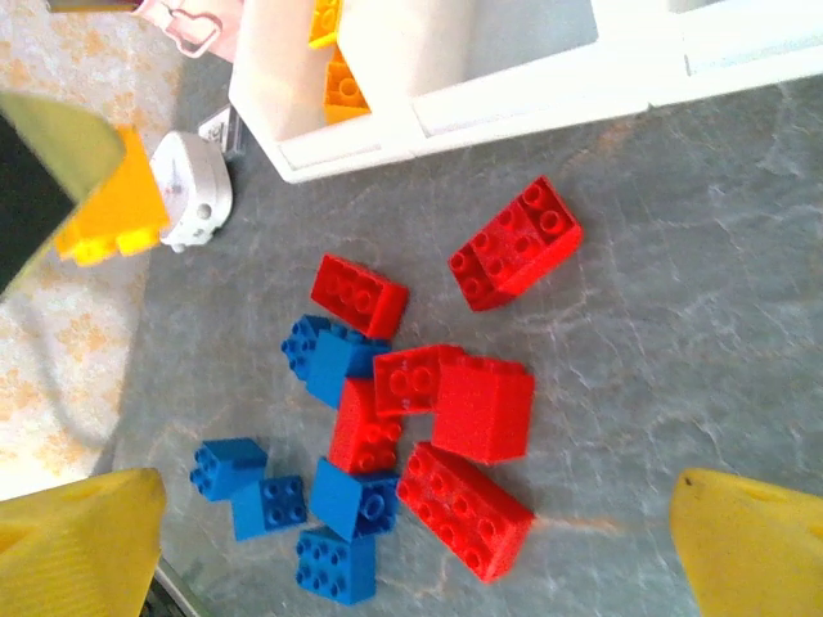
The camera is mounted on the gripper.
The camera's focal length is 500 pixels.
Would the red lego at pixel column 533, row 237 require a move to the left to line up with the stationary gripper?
Yes.
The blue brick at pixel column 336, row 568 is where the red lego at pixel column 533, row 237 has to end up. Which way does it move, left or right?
Left.
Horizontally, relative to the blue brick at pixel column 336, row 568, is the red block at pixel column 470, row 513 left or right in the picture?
Right.
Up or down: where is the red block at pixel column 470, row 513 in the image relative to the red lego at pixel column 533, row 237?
Down.
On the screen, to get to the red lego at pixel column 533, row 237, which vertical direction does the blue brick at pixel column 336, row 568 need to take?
Up.
